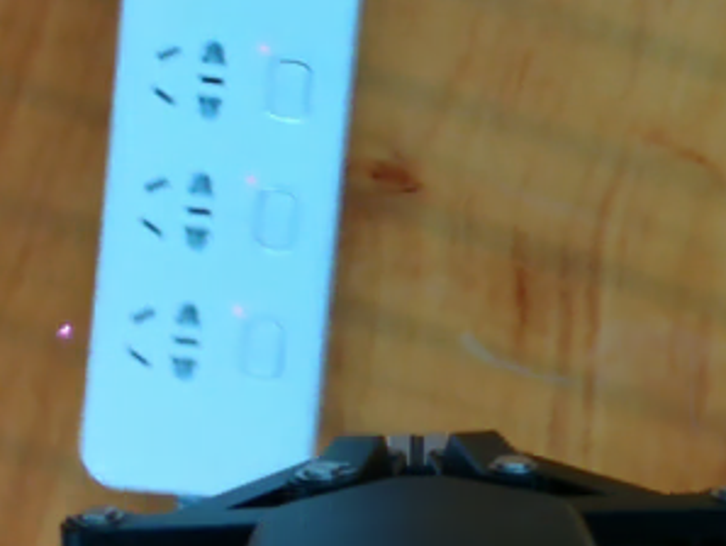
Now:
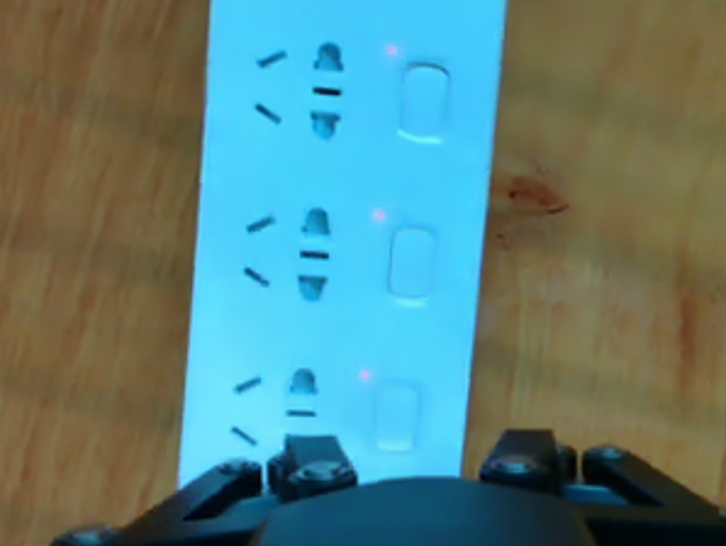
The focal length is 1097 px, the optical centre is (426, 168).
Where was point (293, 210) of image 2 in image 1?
[183, 175]
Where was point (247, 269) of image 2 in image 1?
[144, 220]
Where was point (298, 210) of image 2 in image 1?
[187, 175]
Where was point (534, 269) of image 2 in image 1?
[393, 238]
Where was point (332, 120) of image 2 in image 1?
[216, 103]
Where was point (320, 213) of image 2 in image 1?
[204, 177]
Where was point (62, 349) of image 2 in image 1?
[5, 291]
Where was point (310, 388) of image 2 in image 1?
[194, 320]
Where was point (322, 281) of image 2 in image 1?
[205, 232]
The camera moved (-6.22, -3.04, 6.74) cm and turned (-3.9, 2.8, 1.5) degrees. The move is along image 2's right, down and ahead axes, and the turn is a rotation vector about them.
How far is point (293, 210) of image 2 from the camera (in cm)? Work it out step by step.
Match in image 1: (183, 175)
Lens distortion: small
With the camera's turn undone = (183, 175) rotated by (3.9, -2.8, -1.5) degrees = (125, 107)
Shift in x = 125 - 293 = -168 px
Pixels from centre = 125 - 426 = -301 px
Depth = (focal length × move right - pixels from centre × move ahead) / shift = (1097 × (-6.22) - (-301) × 6.74) / (-168) = (-6823.34 - (-2028.74)) / (-168) = -4794.6 / (-168) = 28.5 cm
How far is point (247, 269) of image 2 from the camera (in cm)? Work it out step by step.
Match in image 1: (144, 220)
Lens distortion: small
With the camera's turn undone = (144, 220) rotated by (3.9, -2.8, -1.5) degrees = (87, 154)
Shift in x = 87 - 247 = -160 px
Pixels from centre = 87 - 426 = -339 px
Depth = (focal length × move right - pixels from centre × move ahead) / shift = (1097 × (-6.22) - (-339) × 6.74) / (-160) = (-6823.34 - (-2284.86)) / (-160) = -4538.48 / (-160) = 28.4 cm
